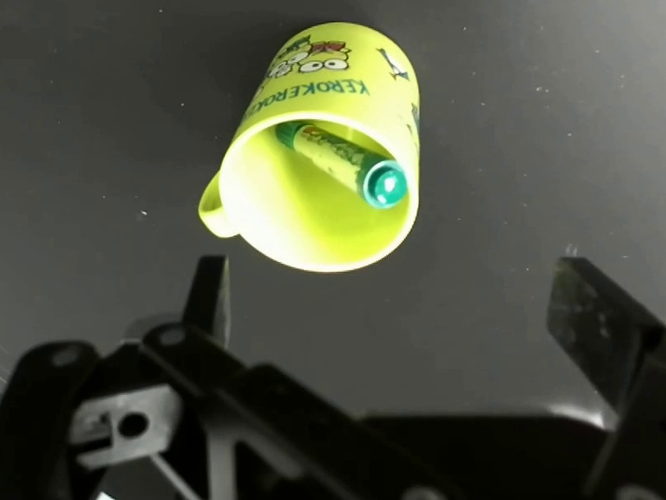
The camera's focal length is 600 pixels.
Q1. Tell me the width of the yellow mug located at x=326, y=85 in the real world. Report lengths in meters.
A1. 0.083 meters

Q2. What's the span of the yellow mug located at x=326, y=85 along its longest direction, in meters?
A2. 0.124 meters

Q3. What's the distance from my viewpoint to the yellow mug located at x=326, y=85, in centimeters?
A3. 25.4 centimeters

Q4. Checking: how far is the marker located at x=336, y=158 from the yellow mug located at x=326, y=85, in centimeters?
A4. 3.2 centimeters

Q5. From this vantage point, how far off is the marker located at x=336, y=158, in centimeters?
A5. 26.3 centimeters

